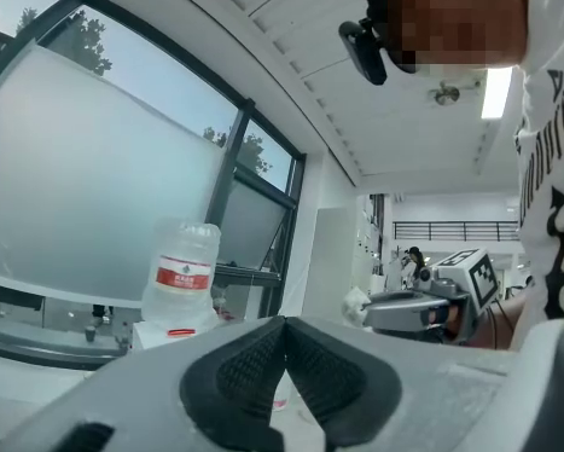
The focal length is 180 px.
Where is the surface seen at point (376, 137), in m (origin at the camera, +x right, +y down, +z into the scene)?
(1.178, -1.122, 2.015)

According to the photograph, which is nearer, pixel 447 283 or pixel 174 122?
pixel 447 283

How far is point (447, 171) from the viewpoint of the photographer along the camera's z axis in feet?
6.898

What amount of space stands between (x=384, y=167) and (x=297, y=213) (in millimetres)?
1690

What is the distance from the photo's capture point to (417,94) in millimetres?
1288

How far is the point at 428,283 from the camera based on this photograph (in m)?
0.206

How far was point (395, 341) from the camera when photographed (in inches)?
2.38

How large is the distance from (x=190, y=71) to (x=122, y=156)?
0.897 metres

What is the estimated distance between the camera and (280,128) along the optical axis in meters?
1.857

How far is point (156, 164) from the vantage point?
1.002m

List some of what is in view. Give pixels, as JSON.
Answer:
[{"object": "big clear water bottle", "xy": [184, 274]}]

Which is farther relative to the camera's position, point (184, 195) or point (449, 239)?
point (449, 239)

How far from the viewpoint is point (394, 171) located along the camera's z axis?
2.560 m

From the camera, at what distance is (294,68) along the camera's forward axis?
4.578 feet

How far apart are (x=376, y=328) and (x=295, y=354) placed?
5.45 inches

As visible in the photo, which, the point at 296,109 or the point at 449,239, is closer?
the point at 296,109

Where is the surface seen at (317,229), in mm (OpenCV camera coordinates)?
(351, 30, 1803)

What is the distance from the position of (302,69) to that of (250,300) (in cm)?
246.2
